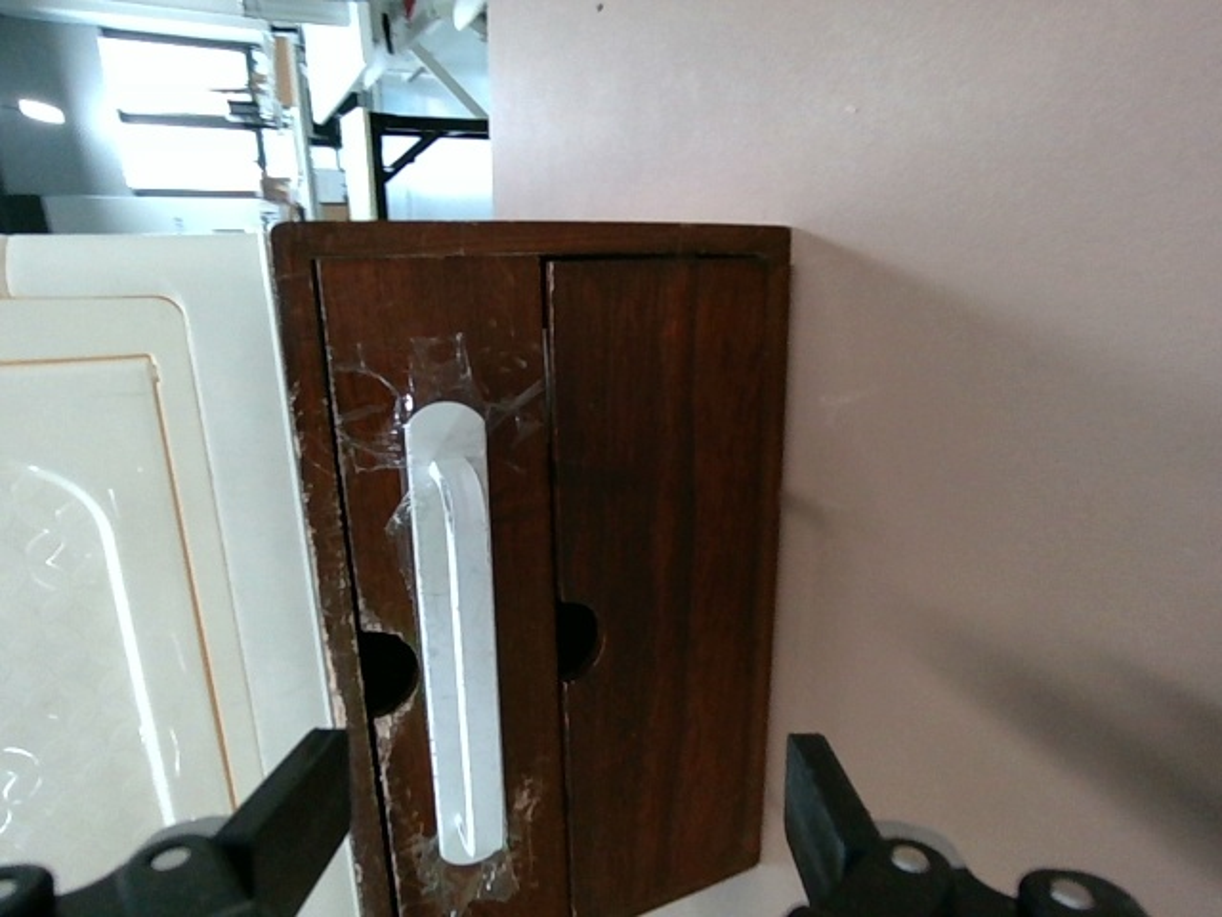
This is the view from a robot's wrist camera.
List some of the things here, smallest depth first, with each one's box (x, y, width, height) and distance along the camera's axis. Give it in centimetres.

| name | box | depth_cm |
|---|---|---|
| white cabinet door | [0, 237, 330, 653] | 27.1 |
| dark brown wooden cabinet | [273, 224, 516, 693] | 30.7 |

